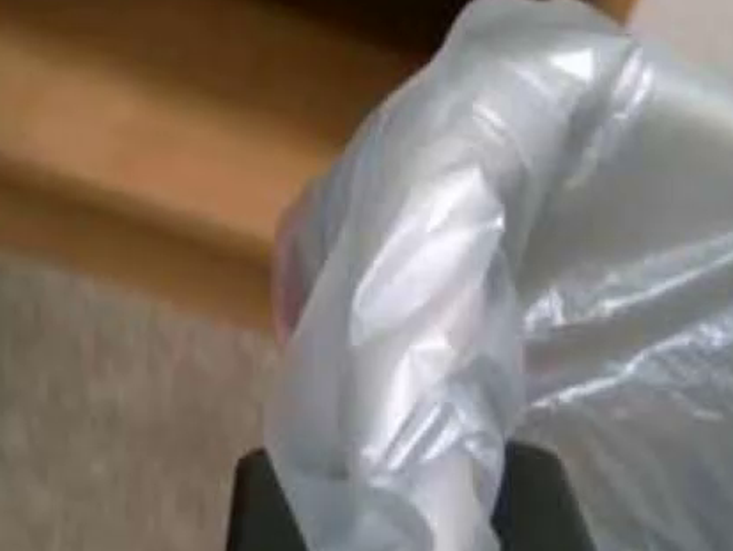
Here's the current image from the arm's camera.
what's the real distance the point at (101, 527) to the point at (18, 475)
Don't use digits. Five centimetres
Checking: how far is the point at (101, 527) from my camera right now? Don't use digits. Forty-four centimetres
From where this photo was taken, how far away is the point at (353, 13)? Don't use digits. Sixty-six centimetres
Estimate depth: the point at (229, 443). Don't use digits. Fifty centimetres
For this image, determine the depth of the point at (390, 59). Don't use digits. Sixty-four centimetres
What's the distance to the point at (50, 155) from the camera position? Don't use digits. Fifty centimetres
